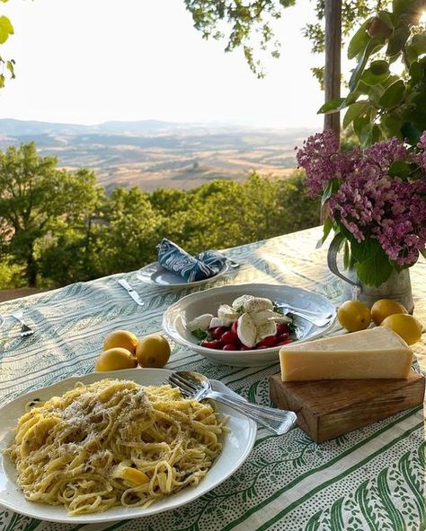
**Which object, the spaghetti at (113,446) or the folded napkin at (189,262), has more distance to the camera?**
The folded napkin

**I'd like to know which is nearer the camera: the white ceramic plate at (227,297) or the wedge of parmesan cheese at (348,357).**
The wedge of parmesan cheese

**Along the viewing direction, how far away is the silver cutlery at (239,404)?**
85.5 centimetres

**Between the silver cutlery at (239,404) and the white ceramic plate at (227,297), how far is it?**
34.9 centimetres

